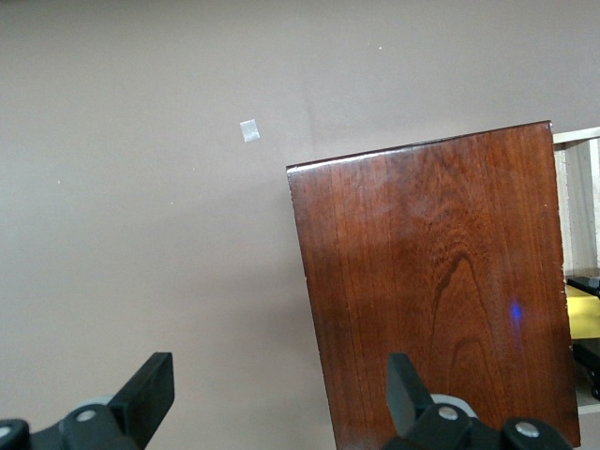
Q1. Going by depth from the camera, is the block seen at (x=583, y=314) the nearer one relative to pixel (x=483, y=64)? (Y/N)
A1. Y

